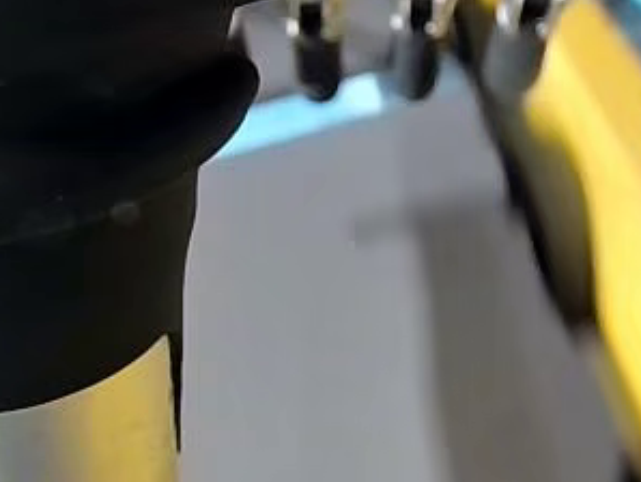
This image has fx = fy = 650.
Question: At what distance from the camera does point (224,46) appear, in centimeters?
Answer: 7.1

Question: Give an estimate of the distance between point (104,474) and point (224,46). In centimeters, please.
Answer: 5.9

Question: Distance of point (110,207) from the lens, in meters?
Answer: 0.065

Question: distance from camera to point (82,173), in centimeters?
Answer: 6.1

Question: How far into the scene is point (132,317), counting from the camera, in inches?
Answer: 3.2

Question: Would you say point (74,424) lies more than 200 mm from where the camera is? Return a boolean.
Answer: false

